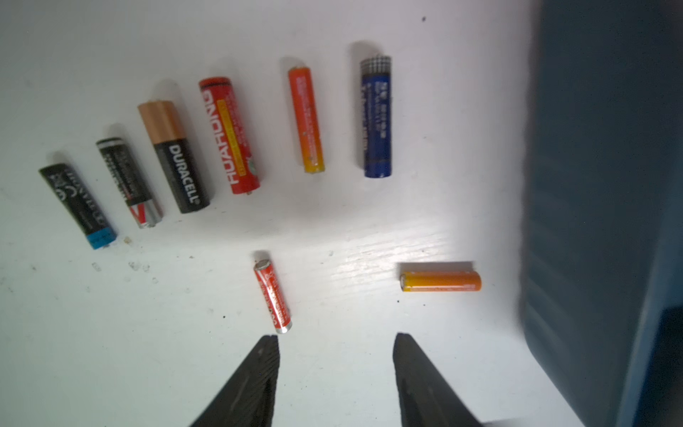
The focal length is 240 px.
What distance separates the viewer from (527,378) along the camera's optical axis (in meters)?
0.165

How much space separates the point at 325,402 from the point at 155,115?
19.3 cm

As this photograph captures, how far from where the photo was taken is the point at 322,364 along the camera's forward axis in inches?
6.33

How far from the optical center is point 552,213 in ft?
0.336

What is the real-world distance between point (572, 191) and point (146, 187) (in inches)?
7.43

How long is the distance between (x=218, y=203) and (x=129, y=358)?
12.6 centimetres

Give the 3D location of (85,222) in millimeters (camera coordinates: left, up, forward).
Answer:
(129, -5, 121)

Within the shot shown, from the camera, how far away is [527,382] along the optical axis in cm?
16.6

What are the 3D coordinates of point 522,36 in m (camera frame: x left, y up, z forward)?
(-0.080, 0.071, 0.104)

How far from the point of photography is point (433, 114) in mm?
114

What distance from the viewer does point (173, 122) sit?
10.7cm

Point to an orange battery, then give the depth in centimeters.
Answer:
(439, 281), 13.3 centimeters

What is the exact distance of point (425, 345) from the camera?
6.14 inches

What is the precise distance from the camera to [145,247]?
13.5 centimetres

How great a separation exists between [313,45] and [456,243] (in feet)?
0.389

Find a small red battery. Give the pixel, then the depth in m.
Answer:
(273,296), 0.135 m

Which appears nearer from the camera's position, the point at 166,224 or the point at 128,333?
the point at 166,224

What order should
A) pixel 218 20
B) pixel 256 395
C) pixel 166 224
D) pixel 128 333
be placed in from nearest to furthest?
pixel 256 395
pixel 218 20
pixel 166 224
pixel 128 333

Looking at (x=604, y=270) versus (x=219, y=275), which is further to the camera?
(x=219, y=275)
